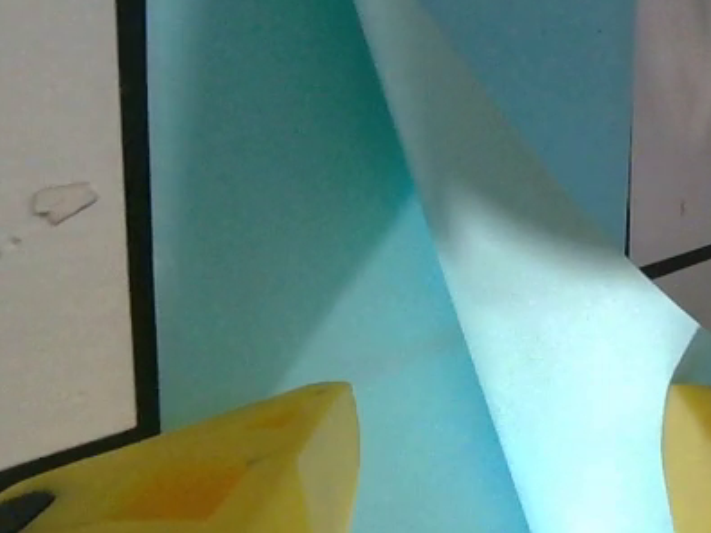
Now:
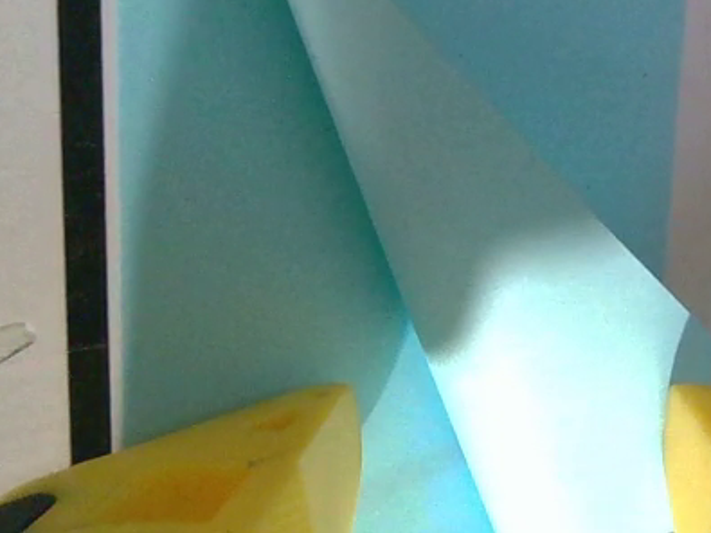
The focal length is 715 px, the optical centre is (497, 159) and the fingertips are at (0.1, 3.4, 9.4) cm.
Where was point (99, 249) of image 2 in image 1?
[144, 128]
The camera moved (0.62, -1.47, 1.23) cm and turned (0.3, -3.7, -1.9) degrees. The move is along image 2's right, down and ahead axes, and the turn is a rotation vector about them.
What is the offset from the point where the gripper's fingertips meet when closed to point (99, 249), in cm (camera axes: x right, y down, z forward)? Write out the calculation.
Same point in image 1: (144, 128)
Lens distortion: small
With the camera's turn undone = (144, 128) rotated by (-0.3, 3.7, 1.9) degrees = (201, 122)
Shift in y = 122 − 249 = -127 px
Pixels from centre = 122 − 159 = -37 px
Depth = (focal length × move down − pixels from centre × move ahead) / shift = (715 × (-1.47) − (-37) × 1.23) / (-127) = (-1051.05 − (-45.51)) / (-127) = -1005.54 / (-127) = 7.9 cm
Right of the camera = (x − centre x) × depth / focal length = (99 − 497) × 7.9 / 715 = -4.4 cm
Down from the camera = (y − centre y) × depth / focal length = (249 − 159) × 7.9 / 715 = 1.0 cm
From the fingertips = (right, down, depth) − fingertips = (-4.4, 1.0, 7.9) − (0.1, 3.4, 9.4) = (-4.5, -2.4, -1.5) cm
If I closed now, would that point be between the fingertips? no
